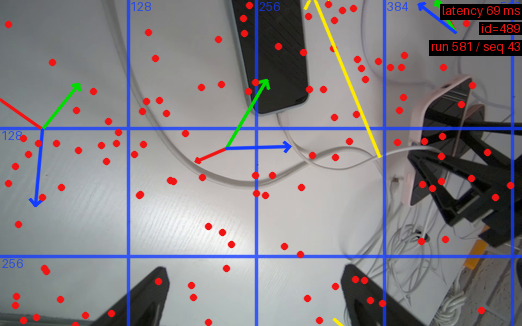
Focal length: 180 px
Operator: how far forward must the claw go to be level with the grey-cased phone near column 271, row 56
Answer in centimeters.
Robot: 14.6 centimeters
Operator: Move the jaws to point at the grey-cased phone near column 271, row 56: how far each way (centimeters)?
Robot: 1.4 centimeters right; 9.8 centimeters up
